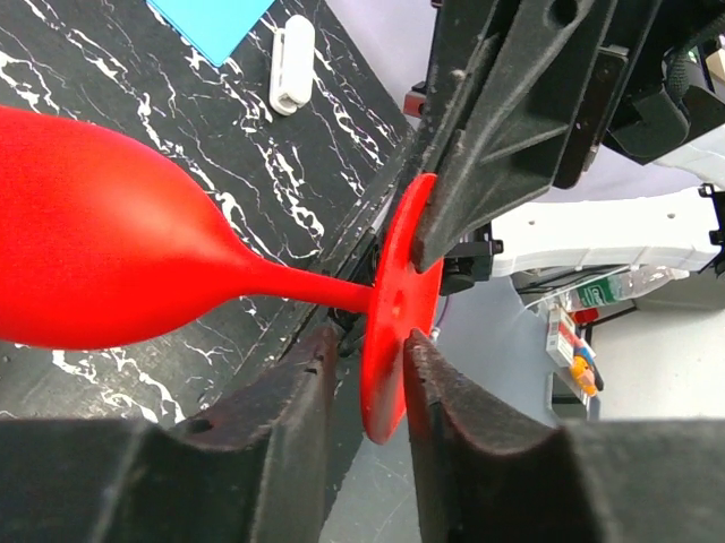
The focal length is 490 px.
Operator: Left or right: where is the blue card relative to the jaws?
Robot: Looks like left.
Operator: Measured only along the gripper's pointing direction, how far away from the fingertips is the blue card?
Robot: That'd be 0.410 m.
